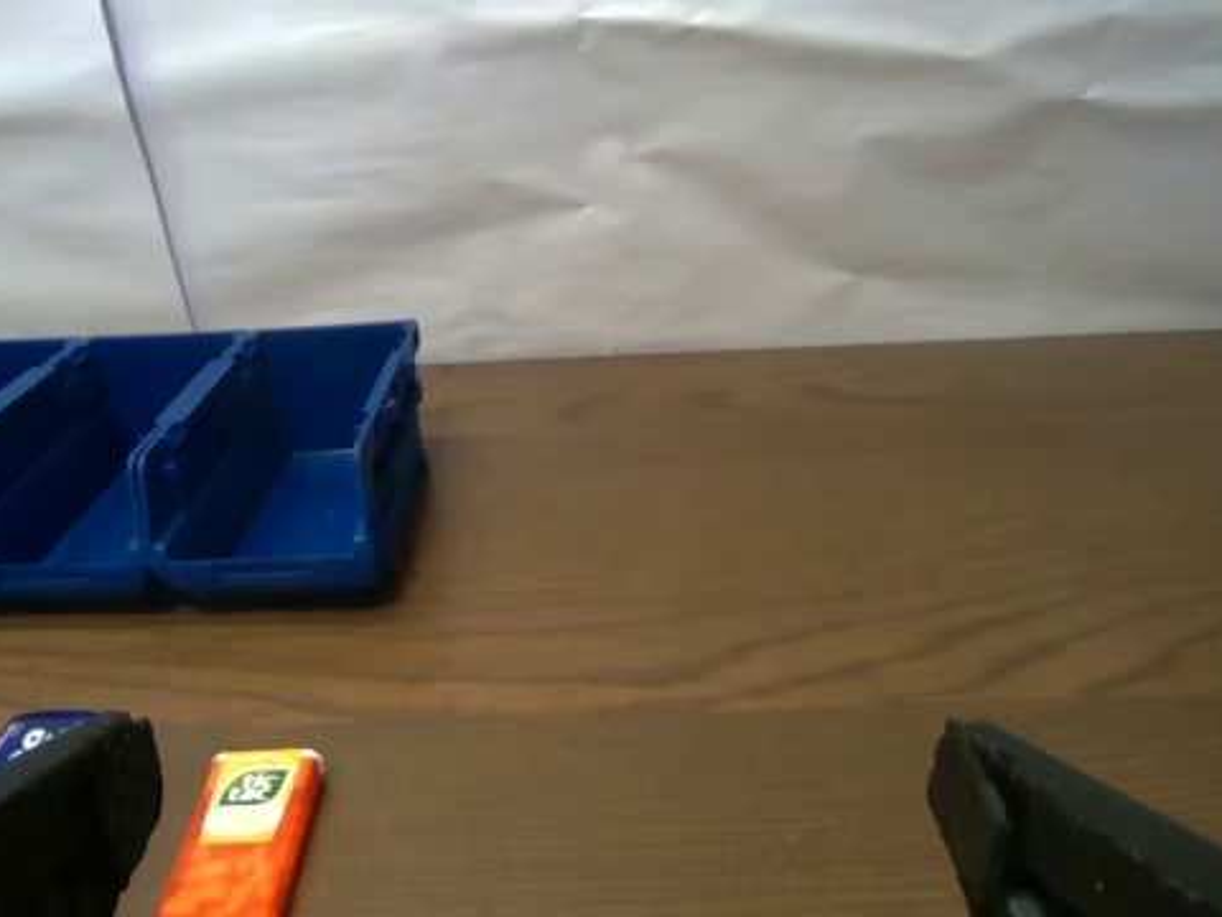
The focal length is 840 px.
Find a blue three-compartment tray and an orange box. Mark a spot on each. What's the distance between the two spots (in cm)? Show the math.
Blue three-compartment tray: pixel (57, 469), depth ≈ 42.7 cm
Orange box: pixel (238, 864), depth ≈ 25.0 cm
Difference across the image ≈ 19.9 cm
Depth difference = 42.7 - 25.0 = 17.7 cm
Straight-line distance = √(difference across the image² + depth difference²) = √(19.9² + 17.7²) = 26.6 cm
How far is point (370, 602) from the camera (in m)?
0.381
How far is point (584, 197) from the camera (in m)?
0.527
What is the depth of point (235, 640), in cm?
36.4
